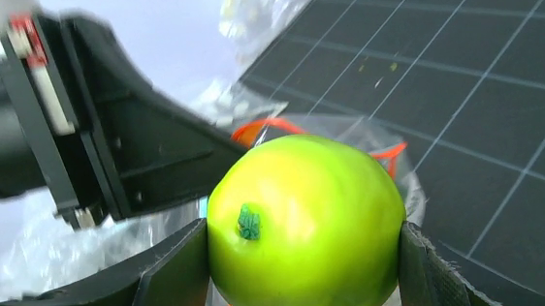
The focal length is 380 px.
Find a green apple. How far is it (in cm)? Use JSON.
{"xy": [306, 212], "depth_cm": 11.9}
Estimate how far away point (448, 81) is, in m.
0.483
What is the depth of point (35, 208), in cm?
57.6
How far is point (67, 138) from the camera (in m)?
0.173
